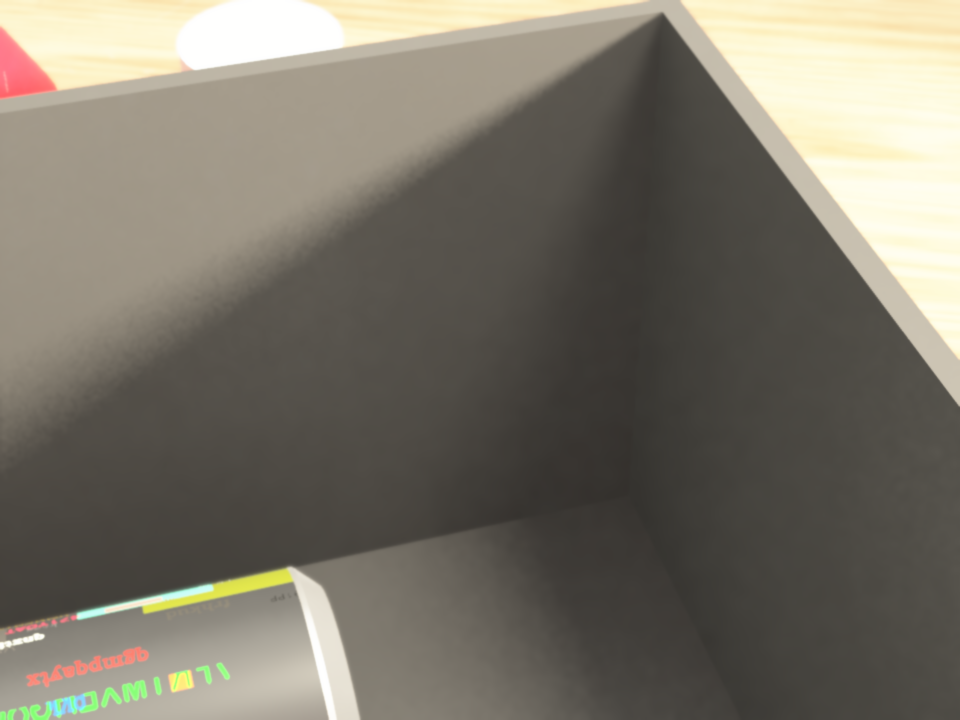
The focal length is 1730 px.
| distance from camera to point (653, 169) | 0.316 metres |
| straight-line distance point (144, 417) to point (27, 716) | 0.072 metres |
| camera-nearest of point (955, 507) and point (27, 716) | Point (955, 507) |
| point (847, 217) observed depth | 0.250 metres |
